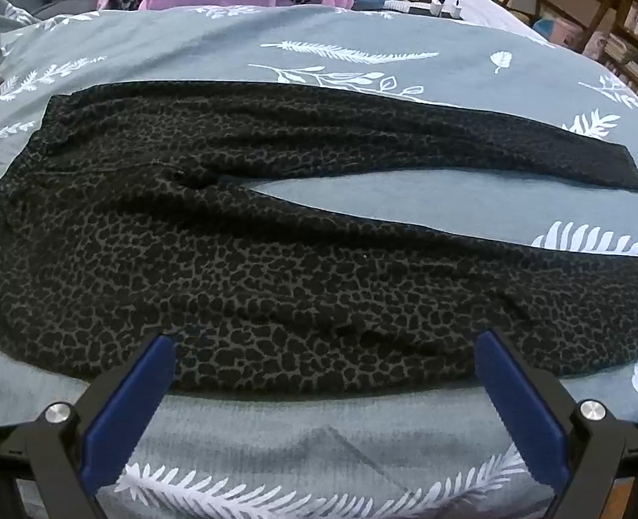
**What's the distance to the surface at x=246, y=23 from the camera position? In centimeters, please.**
55.2 cm.

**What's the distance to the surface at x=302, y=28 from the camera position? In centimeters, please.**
58.1 cm.

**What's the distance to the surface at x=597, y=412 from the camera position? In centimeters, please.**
6.3 cm.

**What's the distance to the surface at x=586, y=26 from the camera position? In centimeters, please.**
193.6 cm.

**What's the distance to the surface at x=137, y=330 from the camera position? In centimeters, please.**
24.2 cm.

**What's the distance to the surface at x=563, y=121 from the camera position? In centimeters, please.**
51.0 cm.

